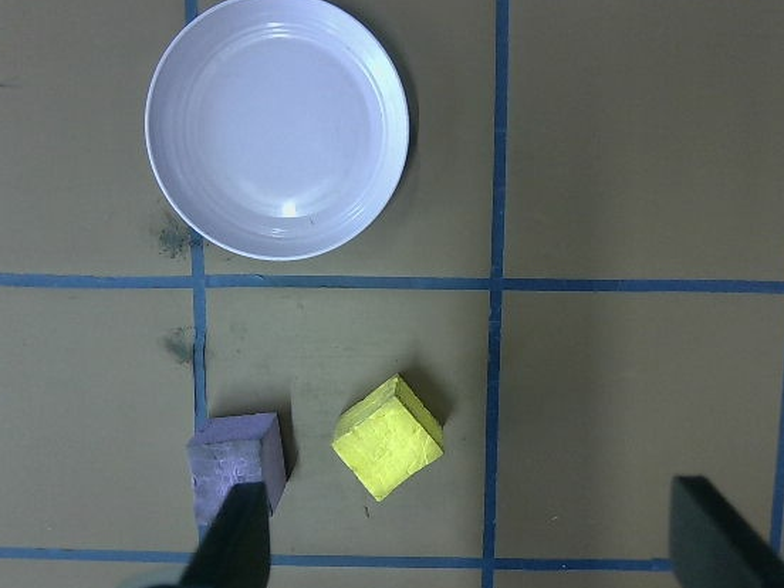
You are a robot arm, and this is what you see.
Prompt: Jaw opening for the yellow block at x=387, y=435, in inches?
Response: 2.9in

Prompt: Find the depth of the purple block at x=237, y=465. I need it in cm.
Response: 48.9cm

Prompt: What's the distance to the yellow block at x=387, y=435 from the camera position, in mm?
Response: 484mm

